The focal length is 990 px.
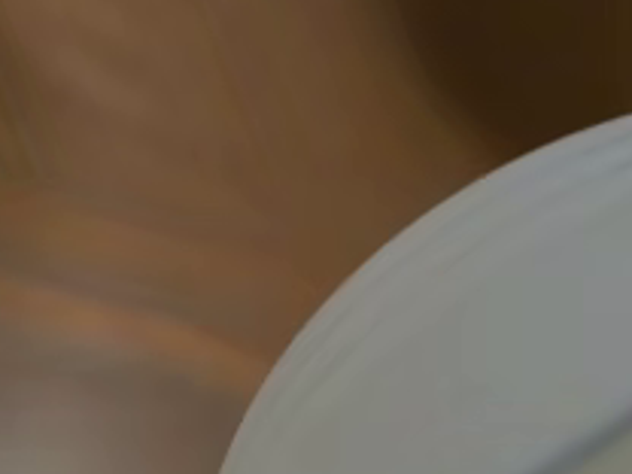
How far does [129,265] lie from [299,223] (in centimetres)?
5.4

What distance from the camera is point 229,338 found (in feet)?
0.992

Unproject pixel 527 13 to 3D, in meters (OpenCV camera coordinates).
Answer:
(0.064, -0.068, 0.324)

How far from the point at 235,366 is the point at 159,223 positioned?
0.050 metres

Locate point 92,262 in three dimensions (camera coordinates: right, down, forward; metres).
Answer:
(-0.068, 0.008, 0.295)

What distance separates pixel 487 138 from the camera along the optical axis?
32.1 cm

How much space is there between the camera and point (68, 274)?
29.3 cm

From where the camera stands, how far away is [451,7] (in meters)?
0.319

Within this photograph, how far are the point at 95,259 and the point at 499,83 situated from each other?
0.448 ft

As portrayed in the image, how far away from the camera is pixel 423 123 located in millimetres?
317

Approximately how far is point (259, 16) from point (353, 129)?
4.5 centimetres

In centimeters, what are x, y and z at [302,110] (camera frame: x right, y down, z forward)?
(-0.5, -3.8, 30.9)

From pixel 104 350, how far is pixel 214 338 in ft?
0.111

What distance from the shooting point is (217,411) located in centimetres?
30.1

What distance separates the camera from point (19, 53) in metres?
0.293

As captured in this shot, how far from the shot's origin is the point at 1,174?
291 millimetres

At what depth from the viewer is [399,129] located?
0.315 metres

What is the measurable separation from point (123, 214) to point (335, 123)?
0.233 feet
